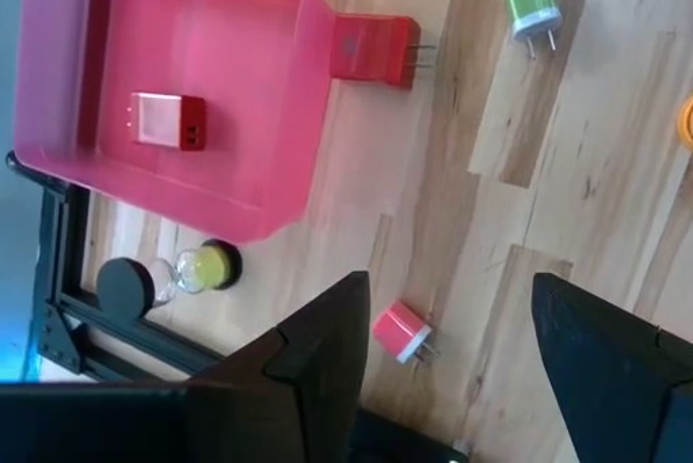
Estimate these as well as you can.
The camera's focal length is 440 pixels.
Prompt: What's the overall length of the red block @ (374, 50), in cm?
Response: 7.0 centimeters

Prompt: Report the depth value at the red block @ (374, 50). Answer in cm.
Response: 30.0 centimeters

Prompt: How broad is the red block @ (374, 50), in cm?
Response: 4.5 centimeters

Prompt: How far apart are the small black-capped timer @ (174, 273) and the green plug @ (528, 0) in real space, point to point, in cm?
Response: 31.4 centimeters

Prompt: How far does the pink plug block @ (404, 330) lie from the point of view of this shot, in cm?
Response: 31.4 centimeters

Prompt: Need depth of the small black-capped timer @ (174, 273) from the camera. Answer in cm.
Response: 33.6 centimeters

